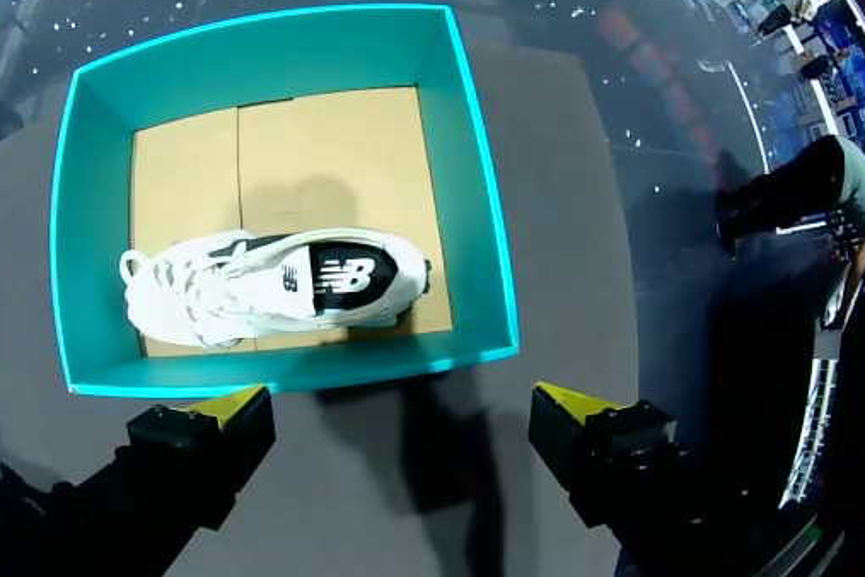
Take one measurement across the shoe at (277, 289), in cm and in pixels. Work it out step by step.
True size ≈ 7.5 cm
Edges: (270, 237), (283, 332)
Size in pixels = √((283 − 270)² + (332 − 237)²) = 96 px
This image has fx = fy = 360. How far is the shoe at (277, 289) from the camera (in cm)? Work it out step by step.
Depth = focal length × true size / size in pixels = 360 × 7.5 / 96 = 28.1 cm
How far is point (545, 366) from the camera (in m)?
0.402
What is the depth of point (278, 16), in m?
0.242
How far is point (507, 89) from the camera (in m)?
0.431
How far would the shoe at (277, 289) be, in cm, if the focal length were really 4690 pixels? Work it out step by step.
Depth = focal length × true size / size in pixels = 4690 × 7.5 / 96 = 366.4 cm
